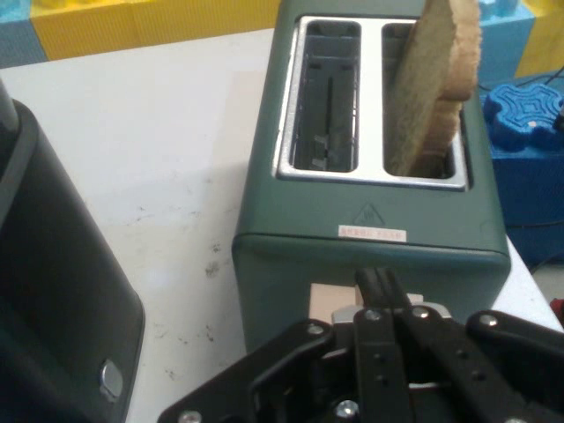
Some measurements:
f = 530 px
What's the camera depth reading for the black coffee machine seen at (x=53, y=292) (inches)?
=> Estimated at 10.1 inches.
camera to point (x=205, y=380) distance pls
Use inches.
=> About 14.1 inches.
Compare the depth of the tan lever seen at (x=326, y=300) and point (x=523, y=110). Which is farther?
=> Point (x=523, y=110).
From the camera, how far is point (x=374, y=272) (inches)?
=> 6.9 inches.
